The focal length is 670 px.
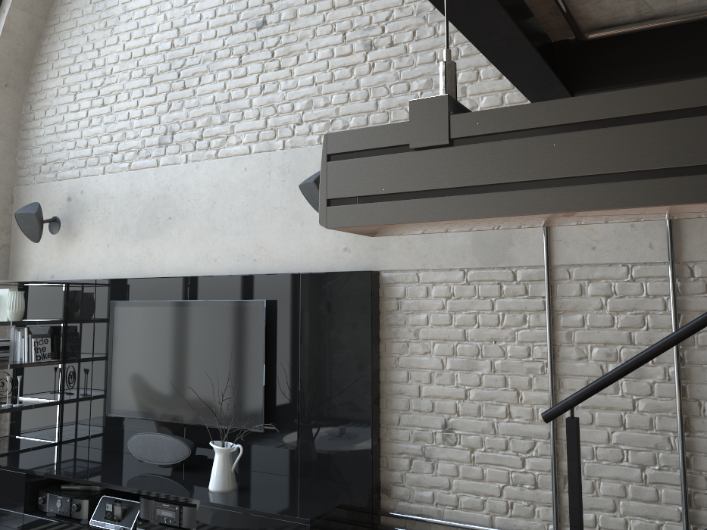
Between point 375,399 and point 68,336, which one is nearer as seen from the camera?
point 375,399

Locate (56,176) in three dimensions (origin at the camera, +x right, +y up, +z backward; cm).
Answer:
(-234, 70, -530)

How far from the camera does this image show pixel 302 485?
3741 mm

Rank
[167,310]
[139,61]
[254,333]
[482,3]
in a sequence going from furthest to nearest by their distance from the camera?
[139,61]
[167,310]
[254,333]
[482,3]

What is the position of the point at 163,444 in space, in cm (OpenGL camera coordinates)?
(-114, -107, -411)

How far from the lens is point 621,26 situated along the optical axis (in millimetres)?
2183

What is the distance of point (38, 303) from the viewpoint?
203 inches

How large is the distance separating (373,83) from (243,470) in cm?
243

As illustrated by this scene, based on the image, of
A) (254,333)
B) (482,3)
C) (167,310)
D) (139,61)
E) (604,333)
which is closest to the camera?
(482,3)

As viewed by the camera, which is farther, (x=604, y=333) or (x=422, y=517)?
(x=422, y=517)

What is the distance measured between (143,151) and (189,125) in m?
0.45

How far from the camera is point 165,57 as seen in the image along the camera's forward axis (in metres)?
4.78

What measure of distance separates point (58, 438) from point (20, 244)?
5.25ft

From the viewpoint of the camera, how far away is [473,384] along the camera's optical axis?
11.6 ft

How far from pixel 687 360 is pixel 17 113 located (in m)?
5.24

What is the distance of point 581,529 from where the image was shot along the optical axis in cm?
235

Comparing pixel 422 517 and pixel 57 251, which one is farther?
pixel 57 251

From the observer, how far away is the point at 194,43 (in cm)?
465

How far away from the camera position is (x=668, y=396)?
3.06m

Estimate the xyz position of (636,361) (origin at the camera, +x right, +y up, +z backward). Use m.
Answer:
(0.96, -0.33, -2.28)

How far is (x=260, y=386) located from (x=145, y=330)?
39.2 inches

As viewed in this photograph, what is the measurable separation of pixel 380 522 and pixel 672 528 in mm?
1477

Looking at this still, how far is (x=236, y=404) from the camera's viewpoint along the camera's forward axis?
161 inches
